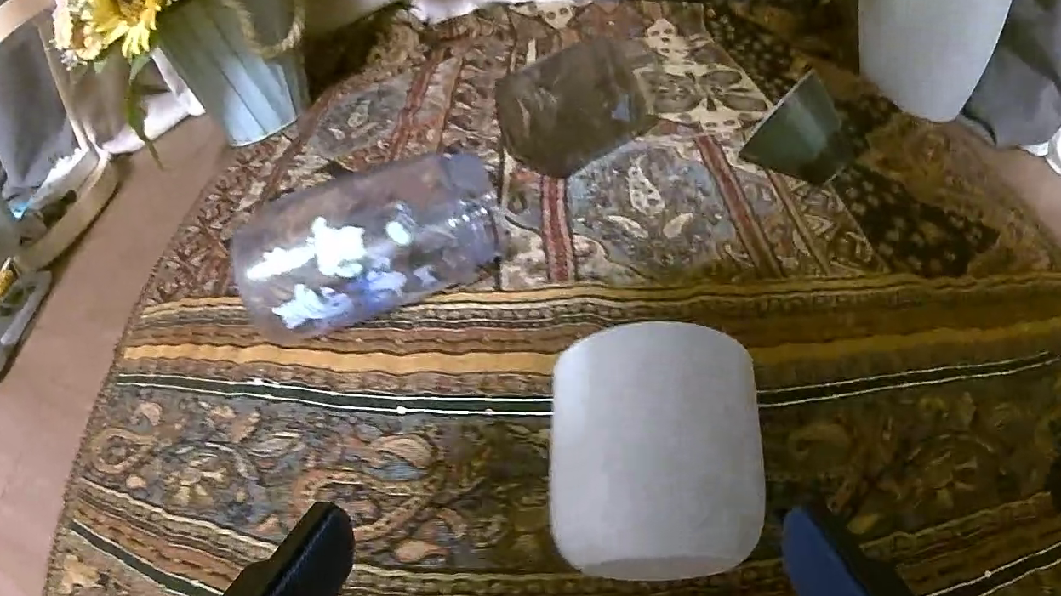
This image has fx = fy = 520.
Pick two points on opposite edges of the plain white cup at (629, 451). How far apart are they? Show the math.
True size: about 6.4 cm
Opposite edges: (550, 451), (762, 451)
Apparent size = 762 - 550 = 212 px
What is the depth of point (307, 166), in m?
0.354
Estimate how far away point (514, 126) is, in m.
0.284
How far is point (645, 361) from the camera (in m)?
0.146
